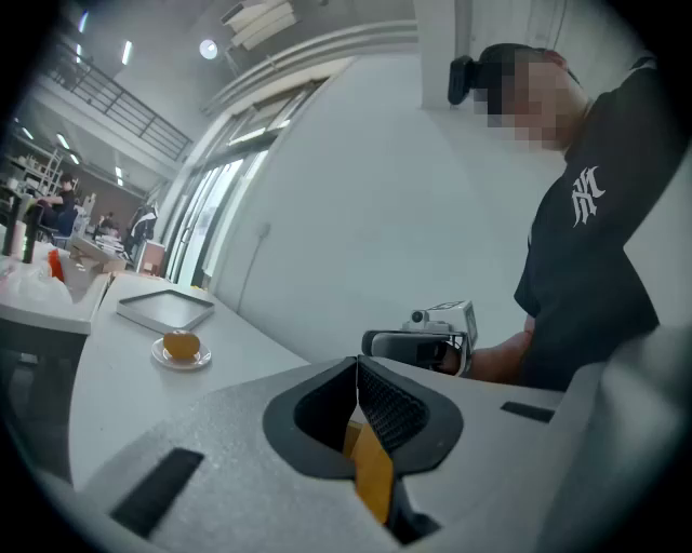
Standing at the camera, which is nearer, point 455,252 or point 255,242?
point 455,252

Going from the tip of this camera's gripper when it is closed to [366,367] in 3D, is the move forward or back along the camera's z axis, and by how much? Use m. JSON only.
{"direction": "back", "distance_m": 0.020}

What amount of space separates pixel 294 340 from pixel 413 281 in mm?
641

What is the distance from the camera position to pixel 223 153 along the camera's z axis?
176.0cm

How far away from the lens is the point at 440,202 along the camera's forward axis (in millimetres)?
670

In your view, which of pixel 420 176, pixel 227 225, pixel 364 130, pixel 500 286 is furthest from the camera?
pixel 227 225

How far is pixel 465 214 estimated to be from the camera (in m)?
0.63

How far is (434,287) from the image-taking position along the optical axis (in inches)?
25.08

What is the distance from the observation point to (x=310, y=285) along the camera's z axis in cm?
79.8

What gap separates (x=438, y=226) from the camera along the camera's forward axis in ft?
2.17

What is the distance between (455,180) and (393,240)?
1.506 feet

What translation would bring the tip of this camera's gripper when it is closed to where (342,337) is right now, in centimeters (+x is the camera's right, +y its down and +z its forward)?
(-3.6, 22.6, 60.6)

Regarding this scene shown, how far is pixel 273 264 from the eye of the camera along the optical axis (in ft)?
2.91

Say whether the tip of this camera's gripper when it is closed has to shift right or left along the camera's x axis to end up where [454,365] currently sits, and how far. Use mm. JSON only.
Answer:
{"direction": "right", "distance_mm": 139}

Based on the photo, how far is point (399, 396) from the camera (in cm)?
6.2

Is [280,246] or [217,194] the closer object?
[280,246]

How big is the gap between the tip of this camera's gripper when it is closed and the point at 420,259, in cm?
64.7

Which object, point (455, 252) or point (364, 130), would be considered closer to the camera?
point (455, 252)

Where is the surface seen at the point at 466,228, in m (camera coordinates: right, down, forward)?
(0.528, -0.215, 0.623)

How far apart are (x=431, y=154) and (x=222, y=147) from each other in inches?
116.02

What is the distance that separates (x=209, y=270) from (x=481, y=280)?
94.01 inches

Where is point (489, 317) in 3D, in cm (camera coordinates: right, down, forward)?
(58.9, 17.1, 54.9)

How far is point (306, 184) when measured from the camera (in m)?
0.90

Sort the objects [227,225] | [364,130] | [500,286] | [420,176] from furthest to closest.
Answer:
[227,225] → [364,130] → [420,176] → [500,286]

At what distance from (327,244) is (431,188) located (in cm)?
59.1

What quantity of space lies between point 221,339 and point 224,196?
2000 mm

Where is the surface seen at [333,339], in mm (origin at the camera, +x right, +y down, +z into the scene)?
(-69, 294, 725)
